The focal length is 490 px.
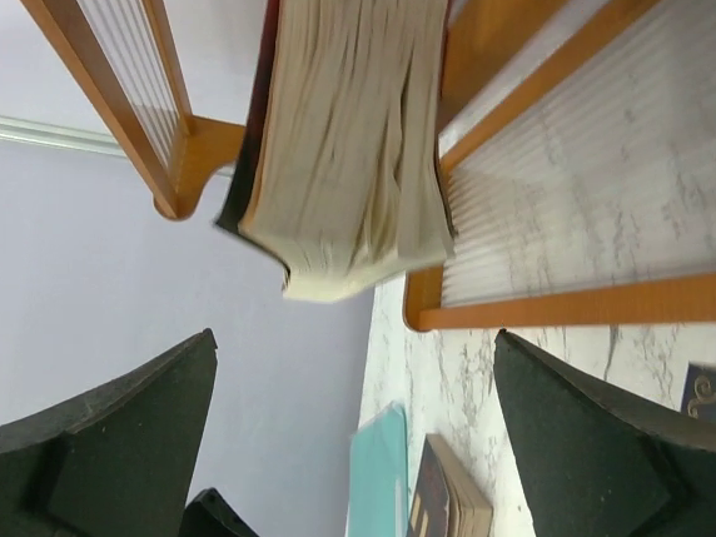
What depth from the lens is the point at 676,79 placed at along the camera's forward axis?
0.833ft

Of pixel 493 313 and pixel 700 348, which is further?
pixel 493 313

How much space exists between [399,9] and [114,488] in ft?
0.416

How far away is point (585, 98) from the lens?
1.081 feet

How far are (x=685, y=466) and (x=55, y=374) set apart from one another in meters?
0.911

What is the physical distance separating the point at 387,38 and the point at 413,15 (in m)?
0.010

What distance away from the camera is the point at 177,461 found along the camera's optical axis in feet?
0.379

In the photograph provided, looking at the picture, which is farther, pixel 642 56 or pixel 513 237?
pixel 513 237

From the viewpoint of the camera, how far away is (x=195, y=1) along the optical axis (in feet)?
1.245

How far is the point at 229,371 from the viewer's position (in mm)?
841

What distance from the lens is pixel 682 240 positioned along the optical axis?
236mm

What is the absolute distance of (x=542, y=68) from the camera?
379mm

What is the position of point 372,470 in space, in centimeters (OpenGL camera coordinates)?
(2.1, -29.2, -70.3)

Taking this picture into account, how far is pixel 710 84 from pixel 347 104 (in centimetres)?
21.1

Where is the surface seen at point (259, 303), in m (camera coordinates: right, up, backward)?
(-0.172, -0.061, -0.856)

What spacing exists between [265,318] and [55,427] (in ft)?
2.585

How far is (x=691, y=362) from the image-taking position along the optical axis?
0.221 metres

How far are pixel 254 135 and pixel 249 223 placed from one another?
0.022m

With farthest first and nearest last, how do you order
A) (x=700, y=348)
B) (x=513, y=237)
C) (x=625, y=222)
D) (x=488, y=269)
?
1. (x=488, y=269)
2. (x=513, y=237)
3. (x=625, y=222)
4. (x=700, y=348)

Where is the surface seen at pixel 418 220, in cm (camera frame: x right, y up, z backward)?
(1.5, 1.2, -12.0)

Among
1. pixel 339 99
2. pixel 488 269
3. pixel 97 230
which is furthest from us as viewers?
pixel 97 230

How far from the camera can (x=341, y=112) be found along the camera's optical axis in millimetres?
120

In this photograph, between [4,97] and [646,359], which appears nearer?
[646,359]
